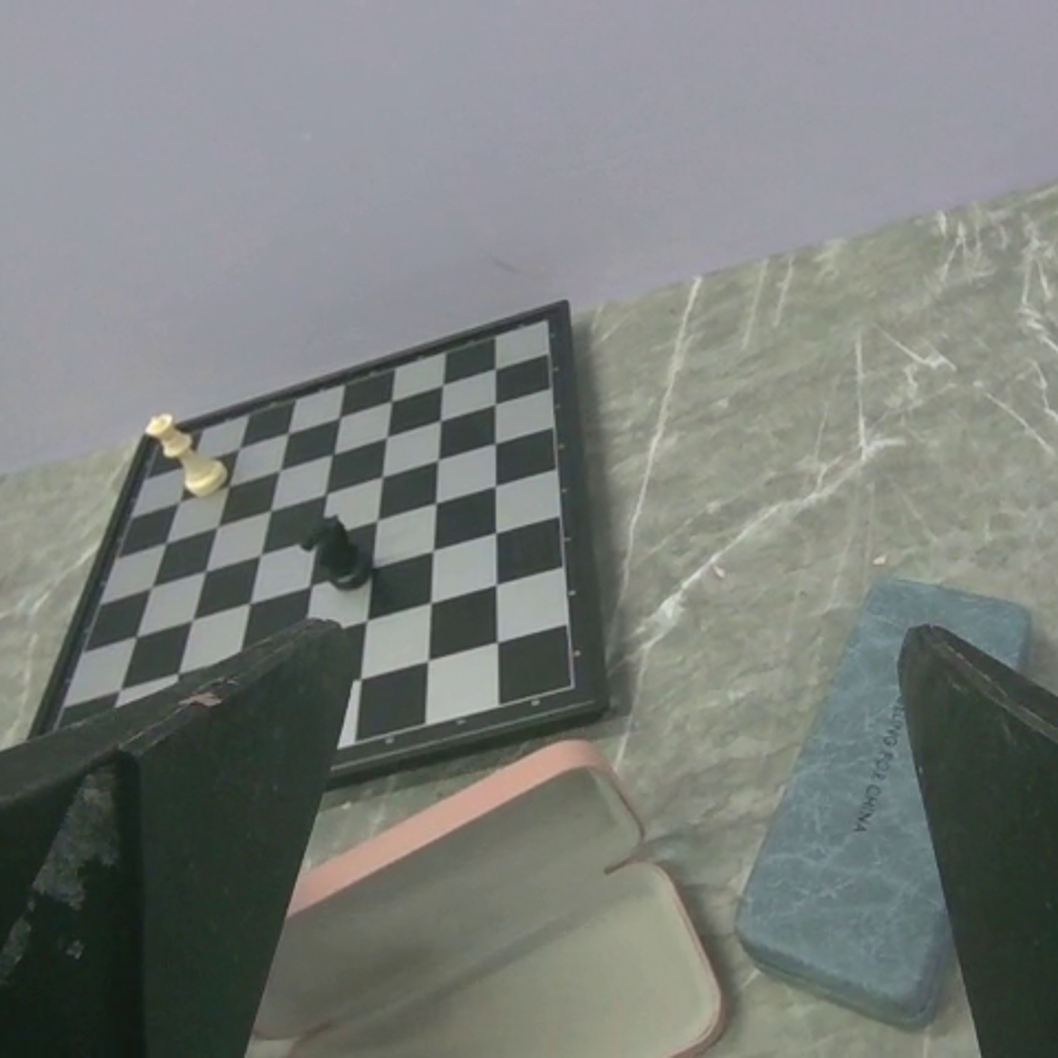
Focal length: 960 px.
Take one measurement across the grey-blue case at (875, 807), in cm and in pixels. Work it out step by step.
True size ≈ 16.2 cm
Edge pixels: (829, 1000), (929, 584)
Size in pixels = √((929 − 829)² + (1000 − 584)²) = 428 px
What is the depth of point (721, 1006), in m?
0.340
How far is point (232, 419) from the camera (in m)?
0.650
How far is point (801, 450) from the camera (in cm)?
51.3
